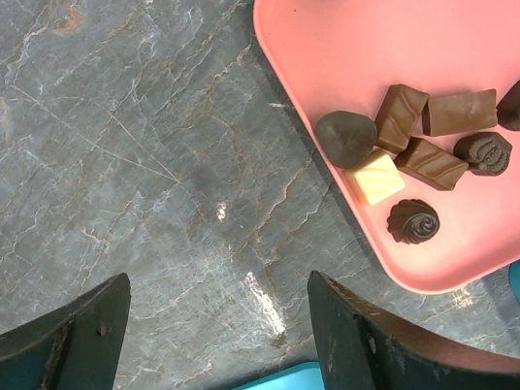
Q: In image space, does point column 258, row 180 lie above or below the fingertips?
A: above
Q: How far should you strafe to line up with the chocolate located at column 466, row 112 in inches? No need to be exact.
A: 5 inches right
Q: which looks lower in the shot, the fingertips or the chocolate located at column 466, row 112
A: the fingertips
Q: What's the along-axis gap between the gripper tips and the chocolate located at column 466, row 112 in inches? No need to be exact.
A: approx. 4 inches
